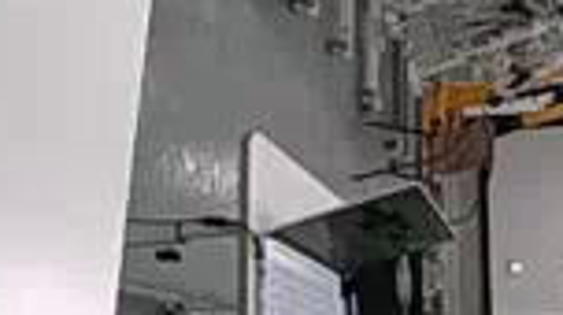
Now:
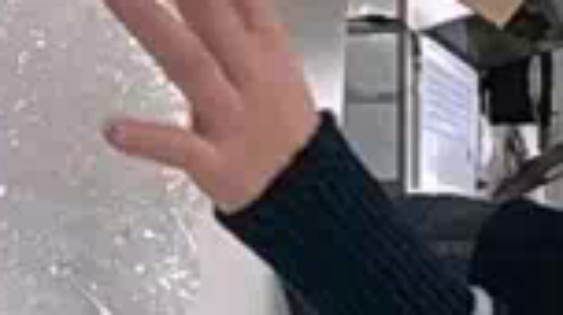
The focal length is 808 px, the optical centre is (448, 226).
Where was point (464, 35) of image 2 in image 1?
[326, 234]
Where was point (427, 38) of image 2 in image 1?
[274, 241]
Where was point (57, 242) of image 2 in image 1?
out of view
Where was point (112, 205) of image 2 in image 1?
out of view
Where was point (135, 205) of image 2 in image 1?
out of view
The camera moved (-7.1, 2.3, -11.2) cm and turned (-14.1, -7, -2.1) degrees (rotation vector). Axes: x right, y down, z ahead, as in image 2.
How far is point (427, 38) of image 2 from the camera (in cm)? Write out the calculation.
In image 1: (274, 241)
Lens distortion: small
Corrected for the turn = (274, 241) rotated by (14.1, 7, 2.1) degrees = (376, 36)
Shift in x = 376 - 427 = -51 px
Pixels from centre = 376 - 448 = -72 px
Depth = (focal length × move right - pixels from centre × move ahead) / shift = (808 × (-7.1) - (-72) × (-11.2)) / (-51) = (-5736.8 - 806.4) / (-51) = -6543.2 / (-51) = 128.3 cm
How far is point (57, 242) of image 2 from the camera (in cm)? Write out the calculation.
In image 1: out of view, so can't triangulate
Estimated depth ≈ 35.0 cm
